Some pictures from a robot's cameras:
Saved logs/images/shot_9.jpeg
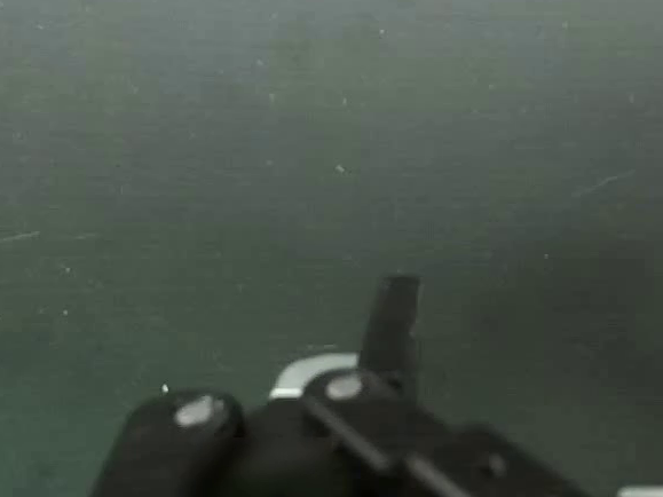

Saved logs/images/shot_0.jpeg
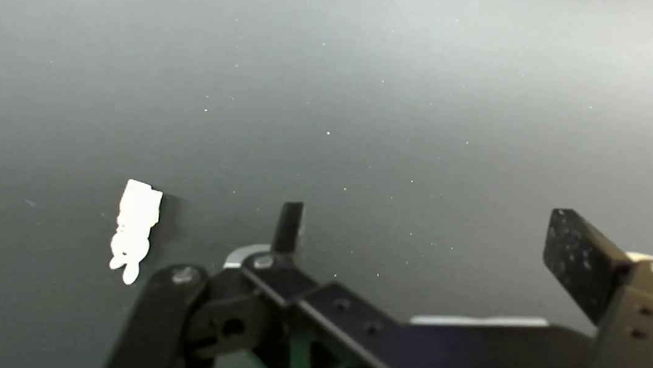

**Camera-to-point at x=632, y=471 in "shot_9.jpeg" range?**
Along the camera's viewing axis, the point at x=632, y=471 in "shot_9.jpeg" is 23.6 cm out.

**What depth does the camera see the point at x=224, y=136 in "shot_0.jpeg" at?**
The point at x=224, y=136 in "shot_0.jpeg" appears at a camera distance of 44.9 cm.

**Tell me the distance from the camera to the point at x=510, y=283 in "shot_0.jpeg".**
The point at x=510, y=283 in "shot_0.jpeg" appears at a camera distance of 50.5 cm.

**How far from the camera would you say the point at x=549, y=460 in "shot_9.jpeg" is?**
The image puts the point at x=549, y=460 in "shot_9.jpeg" at a depth of 24.6 cm.

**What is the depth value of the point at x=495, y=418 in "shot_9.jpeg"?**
The point at x=495, y=418 in "shot_9.jpeg" is at a depth of 24.9 cm.

